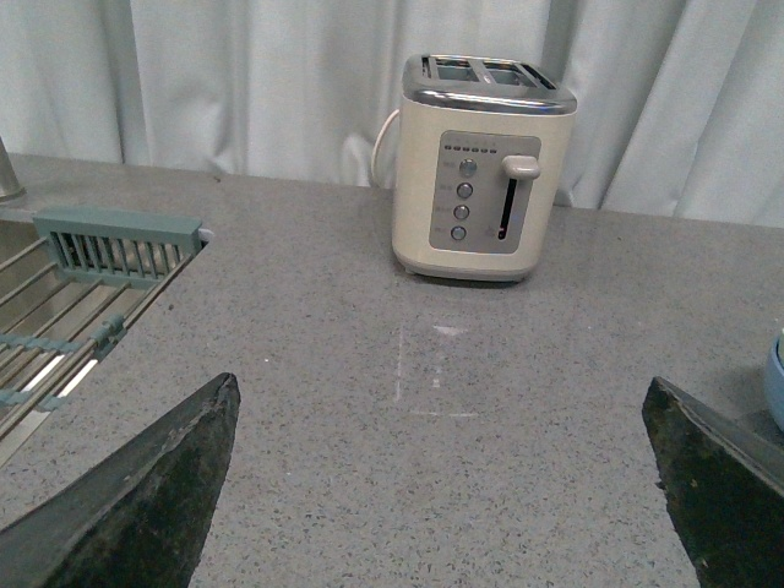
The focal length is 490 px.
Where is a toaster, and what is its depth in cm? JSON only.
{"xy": [485, 123], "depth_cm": 39.7}
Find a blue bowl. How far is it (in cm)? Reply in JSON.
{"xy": [774, 373], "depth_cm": 34.4}
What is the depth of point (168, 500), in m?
0.073
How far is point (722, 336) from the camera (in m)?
0.452
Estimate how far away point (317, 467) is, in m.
0.304
